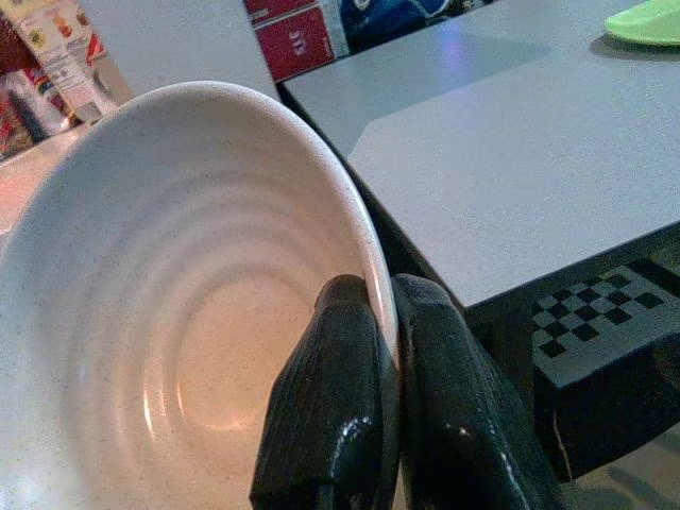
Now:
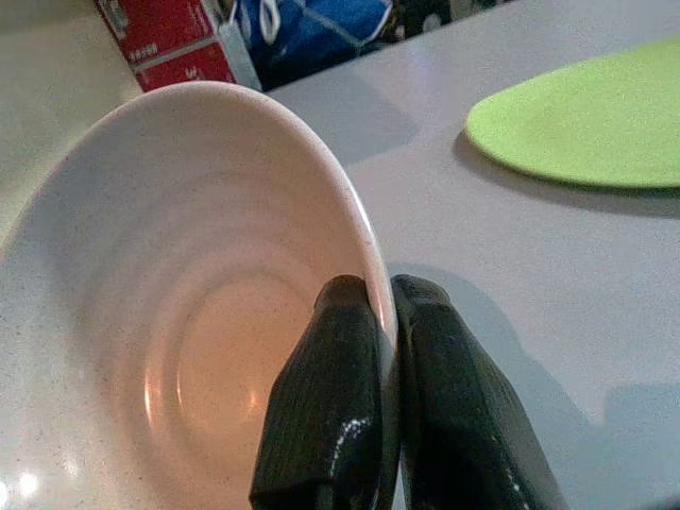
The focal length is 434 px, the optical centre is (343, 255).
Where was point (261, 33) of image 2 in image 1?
[353, 2]
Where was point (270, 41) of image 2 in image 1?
[362, 9]
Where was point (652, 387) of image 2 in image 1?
out of view
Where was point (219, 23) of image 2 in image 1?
out of view
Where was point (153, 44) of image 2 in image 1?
[264, 7]
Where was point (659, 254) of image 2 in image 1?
out of view
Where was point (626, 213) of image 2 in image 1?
out of view
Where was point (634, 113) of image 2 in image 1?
out of view
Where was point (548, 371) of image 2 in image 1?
out of view
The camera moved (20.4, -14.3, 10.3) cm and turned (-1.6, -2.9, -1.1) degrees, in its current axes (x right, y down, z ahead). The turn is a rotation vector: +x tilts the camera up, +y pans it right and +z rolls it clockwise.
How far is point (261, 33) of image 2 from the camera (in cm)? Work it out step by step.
In image 1: (353, 2)
Lens distortion: small
With the camera's turn undone = (353, 2) rotated by (1.6, 2.9, 1.1) degrees = (380, -15)
Shift in x = 380 - 261 = 119 px
Pixels from centre = 380 - 343 = 37 px
Depth = (focal length · move right - pixels from centre · move ahead) / shift = (434 · 20.4 - 37 · 10.3) / 119 = (8853.6 - 381.1) / 119 = 8472.5 / 119 = 71.2 cm
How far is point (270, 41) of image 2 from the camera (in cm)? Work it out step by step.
In image 1: (362, 9)
Lens distortion: small
With the camera's turn undone = (362, 9) rotated by (1.6, 2.9, 1.1) degrees = (390, -8)
Shift in x = 390 - 270 = 120 px
Pixels from centre = 390 - 343 = 47 px
Depth = (focal length · move right - pixels from centre · move ahead) / shift = (434 · 20.4 - 47 · 10.3) / 120 = (8853.6 - 484.1) / 120 = 8369.5 / 120 = 69.7 cm
